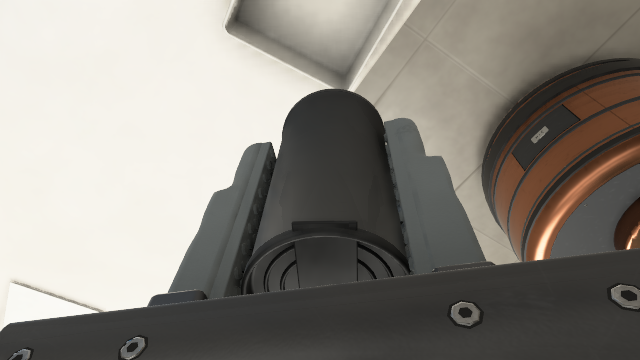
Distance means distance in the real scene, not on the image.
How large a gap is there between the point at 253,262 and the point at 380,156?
56 millimetres

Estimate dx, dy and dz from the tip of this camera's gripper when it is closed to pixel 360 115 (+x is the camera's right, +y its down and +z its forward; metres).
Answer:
(0.010, -0.013, -0.009)

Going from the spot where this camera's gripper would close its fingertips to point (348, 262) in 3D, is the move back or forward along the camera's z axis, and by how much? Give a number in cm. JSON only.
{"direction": "back", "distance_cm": 5.9}

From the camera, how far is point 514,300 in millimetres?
57

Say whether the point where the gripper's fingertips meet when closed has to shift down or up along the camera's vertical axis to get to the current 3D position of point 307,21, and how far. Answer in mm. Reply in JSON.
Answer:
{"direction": "up", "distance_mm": 146}

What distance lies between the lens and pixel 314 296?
0.07 m

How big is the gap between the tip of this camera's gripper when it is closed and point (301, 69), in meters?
0.25

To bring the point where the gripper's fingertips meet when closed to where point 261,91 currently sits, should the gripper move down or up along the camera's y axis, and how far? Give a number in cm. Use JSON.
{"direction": "up", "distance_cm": 8.7}

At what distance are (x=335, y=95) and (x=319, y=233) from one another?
3.12 inches

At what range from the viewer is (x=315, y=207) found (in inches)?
3.76

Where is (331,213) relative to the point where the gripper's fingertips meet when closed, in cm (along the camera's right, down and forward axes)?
(-0.2, 1.7, -5.9)

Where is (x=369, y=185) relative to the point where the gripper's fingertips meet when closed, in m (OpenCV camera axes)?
(0.009, 0.011, -0.045)

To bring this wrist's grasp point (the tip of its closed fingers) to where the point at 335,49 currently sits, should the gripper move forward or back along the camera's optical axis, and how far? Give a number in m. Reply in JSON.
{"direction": "forward", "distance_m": 0.267}

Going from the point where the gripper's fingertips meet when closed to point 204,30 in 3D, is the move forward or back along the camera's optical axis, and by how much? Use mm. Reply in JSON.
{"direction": "forward", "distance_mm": 264}

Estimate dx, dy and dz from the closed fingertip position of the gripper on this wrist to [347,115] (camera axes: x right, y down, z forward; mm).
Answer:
(5, -12, -13)

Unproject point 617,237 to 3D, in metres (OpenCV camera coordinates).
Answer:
(0.630, 0.122, 0.875)

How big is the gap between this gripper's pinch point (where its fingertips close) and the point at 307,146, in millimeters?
31

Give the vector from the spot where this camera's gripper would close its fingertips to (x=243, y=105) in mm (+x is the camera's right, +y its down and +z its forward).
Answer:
(-89, -73, 306)

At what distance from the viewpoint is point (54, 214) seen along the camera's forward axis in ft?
1.81

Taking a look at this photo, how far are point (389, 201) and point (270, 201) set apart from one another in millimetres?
32
